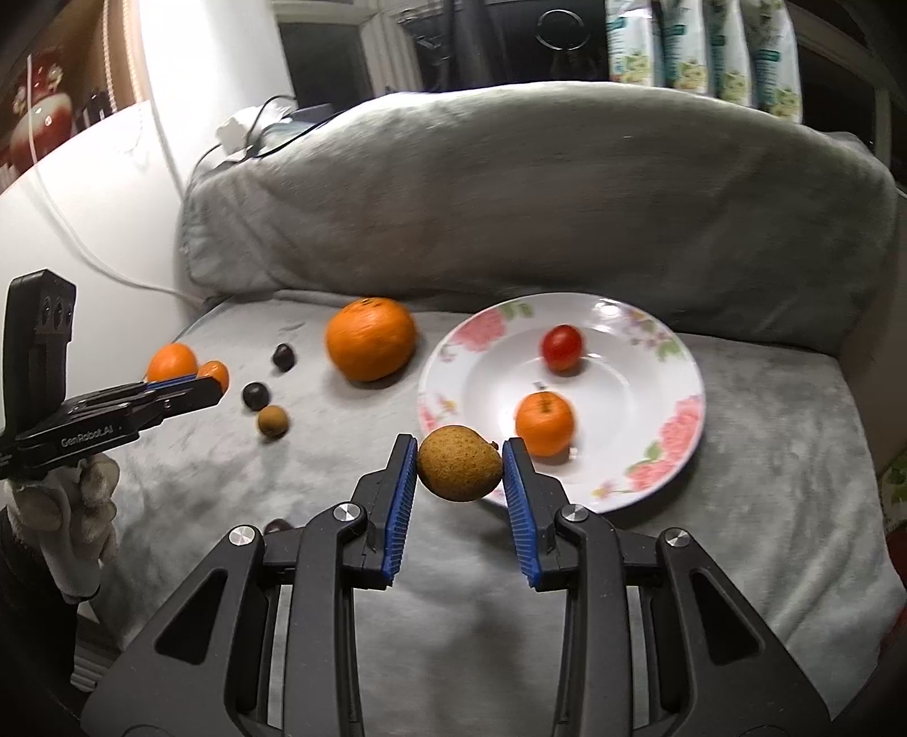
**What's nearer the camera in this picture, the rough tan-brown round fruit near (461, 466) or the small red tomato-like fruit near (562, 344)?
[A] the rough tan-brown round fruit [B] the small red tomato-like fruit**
A

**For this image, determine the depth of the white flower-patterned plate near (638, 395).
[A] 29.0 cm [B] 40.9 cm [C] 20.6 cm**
C

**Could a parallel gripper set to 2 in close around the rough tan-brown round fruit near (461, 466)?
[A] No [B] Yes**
B

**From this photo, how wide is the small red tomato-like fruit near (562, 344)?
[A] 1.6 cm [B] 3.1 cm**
B

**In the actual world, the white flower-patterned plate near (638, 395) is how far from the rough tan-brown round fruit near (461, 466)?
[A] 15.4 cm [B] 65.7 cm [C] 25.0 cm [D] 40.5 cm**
A

